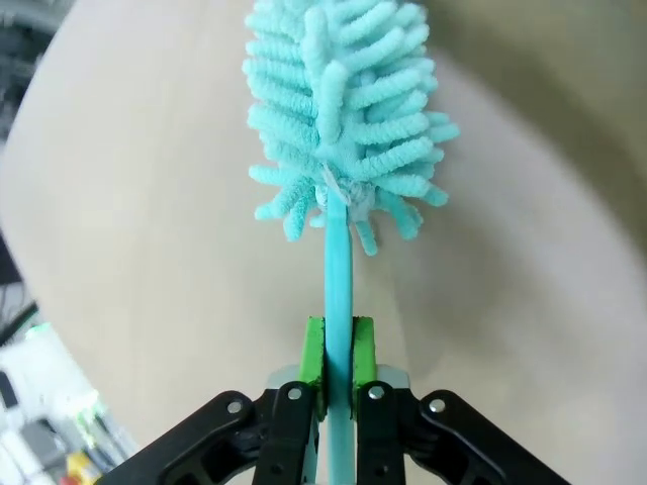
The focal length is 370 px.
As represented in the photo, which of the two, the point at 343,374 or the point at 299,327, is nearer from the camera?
the point at 343,374

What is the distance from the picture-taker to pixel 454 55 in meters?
0.182

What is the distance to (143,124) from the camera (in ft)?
0.833

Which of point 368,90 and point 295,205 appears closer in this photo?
point 368,90

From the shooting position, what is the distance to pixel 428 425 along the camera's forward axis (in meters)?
0.087

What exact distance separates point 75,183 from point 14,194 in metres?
0.156

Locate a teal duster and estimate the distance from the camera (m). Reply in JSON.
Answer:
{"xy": [344, 101], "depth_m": 0.114}

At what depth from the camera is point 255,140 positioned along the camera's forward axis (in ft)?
0.737

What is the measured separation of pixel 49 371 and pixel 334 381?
1.563 feet

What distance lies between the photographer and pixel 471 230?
0.190 m

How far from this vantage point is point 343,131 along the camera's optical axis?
0.116m

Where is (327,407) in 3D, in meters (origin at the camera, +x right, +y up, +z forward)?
(0.001, -0.057, 0.123)

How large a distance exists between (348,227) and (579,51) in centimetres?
18.5

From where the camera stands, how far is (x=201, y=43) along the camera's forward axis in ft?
0.760

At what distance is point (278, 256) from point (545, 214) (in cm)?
16.1

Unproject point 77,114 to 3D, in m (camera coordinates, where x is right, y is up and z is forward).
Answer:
(-0.240, 0.131, 0.282)

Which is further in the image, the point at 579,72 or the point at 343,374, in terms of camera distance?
the point at 579,72

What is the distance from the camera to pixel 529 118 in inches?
6.81
